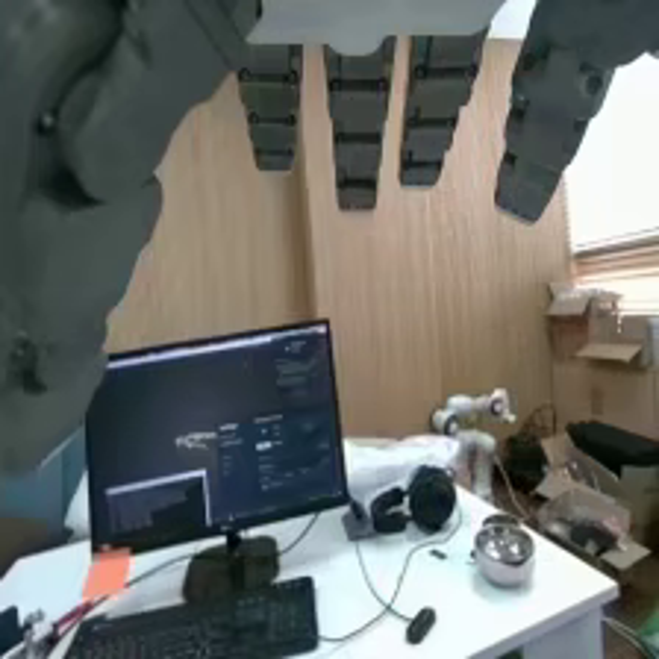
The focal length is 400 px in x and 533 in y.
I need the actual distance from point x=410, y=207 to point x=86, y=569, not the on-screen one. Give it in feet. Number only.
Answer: 7.6
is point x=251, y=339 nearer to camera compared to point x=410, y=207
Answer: yes
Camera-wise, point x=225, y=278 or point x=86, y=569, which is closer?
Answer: point x=86, y=569
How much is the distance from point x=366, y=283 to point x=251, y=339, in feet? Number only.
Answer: 5.7
